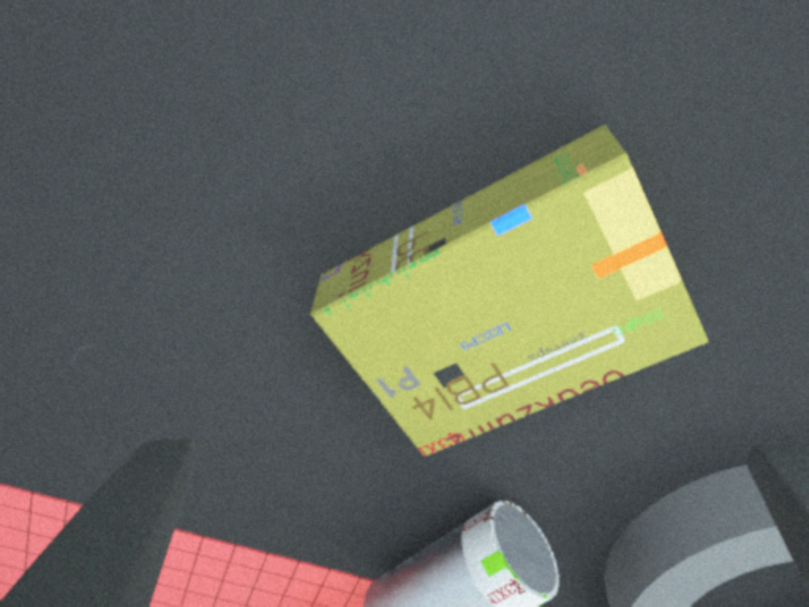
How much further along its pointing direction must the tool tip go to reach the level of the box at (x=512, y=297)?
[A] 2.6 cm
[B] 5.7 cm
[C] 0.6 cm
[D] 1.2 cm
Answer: B
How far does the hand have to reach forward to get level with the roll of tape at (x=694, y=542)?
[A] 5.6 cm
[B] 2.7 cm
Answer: A
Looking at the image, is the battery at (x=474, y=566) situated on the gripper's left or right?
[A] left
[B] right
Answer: B
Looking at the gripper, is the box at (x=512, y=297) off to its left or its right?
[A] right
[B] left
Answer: A
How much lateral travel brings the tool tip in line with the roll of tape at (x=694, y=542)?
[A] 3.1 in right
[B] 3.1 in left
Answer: A
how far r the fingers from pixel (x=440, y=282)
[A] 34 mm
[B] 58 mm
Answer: B
